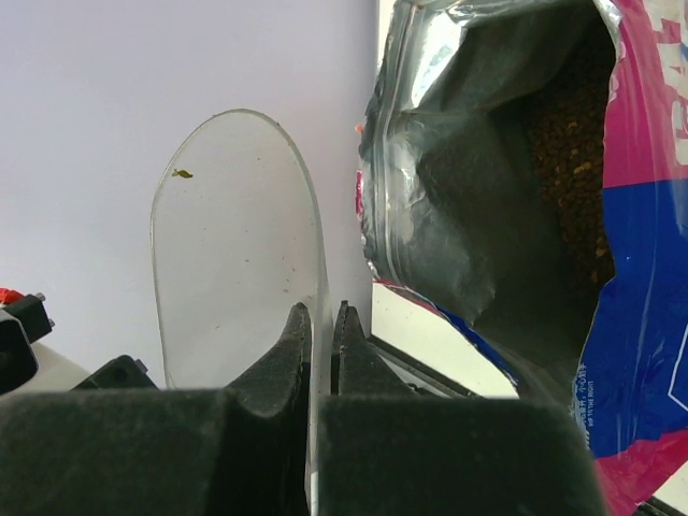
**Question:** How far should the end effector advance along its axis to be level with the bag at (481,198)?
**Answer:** 5.3 inches from the fingertips.

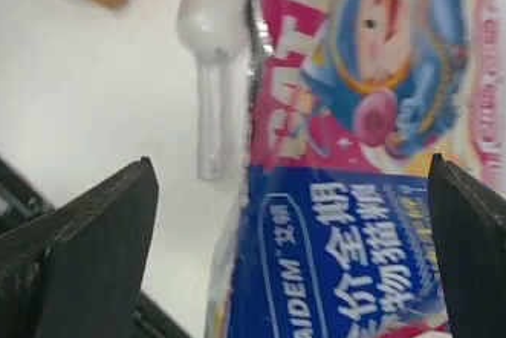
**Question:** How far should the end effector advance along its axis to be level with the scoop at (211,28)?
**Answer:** 12.3 inches from the fingertips.

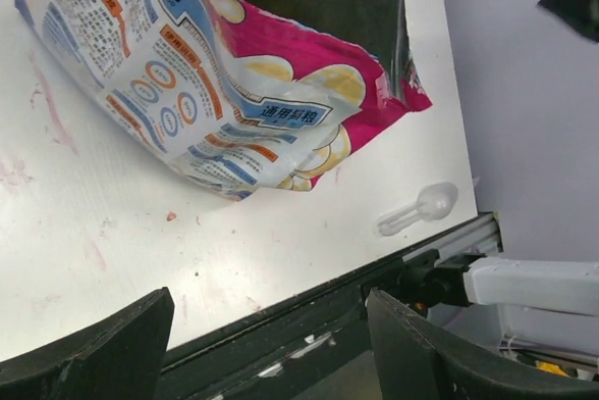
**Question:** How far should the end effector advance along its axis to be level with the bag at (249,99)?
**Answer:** 6.1 inches from the fingertips.

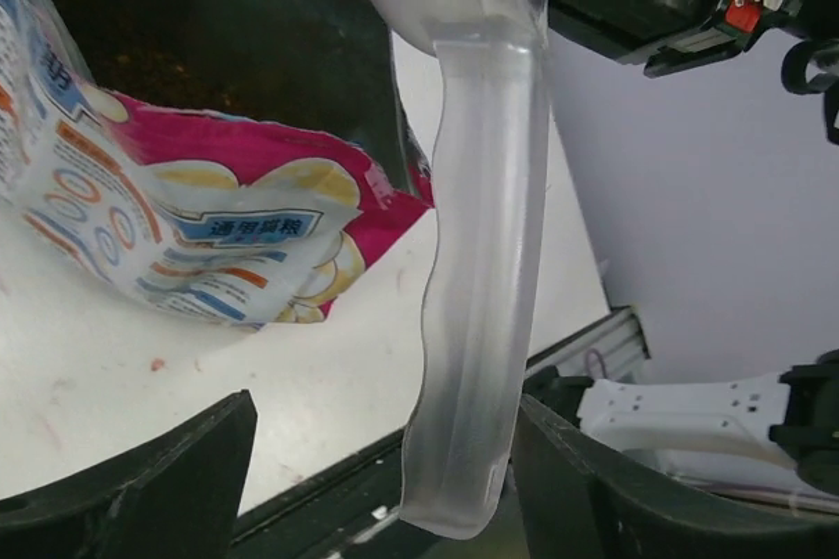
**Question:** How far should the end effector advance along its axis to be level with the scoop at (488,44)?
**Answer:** 1.6 inches from the fingertips.

